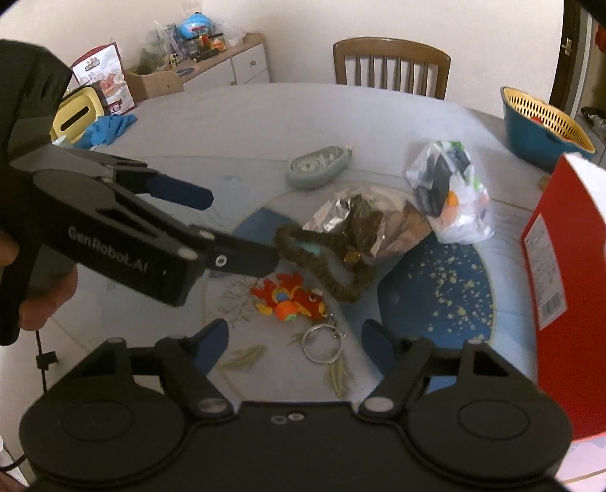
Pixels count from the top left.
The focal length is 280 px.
d_depth(point column 444, row 250, point column 161, row 440): 19 cm
true distance point column 455, row 193 to the keychain near column 290, row 301: 17 cm
camera depth of the keychain near column 290, row 301: 21 cm
point column 448, row 364 distance from point column 360, row 262: 14 cm
deeper of point column 413, row 484 and point column 133, row 327: point column 133, row 327
d(point column 444, row 250, point column 133, row 327): 29 cm
depth at point column 455, row 193: 21 cm
point column 161, row 440 → point column 413, row 484 length: 5 cm
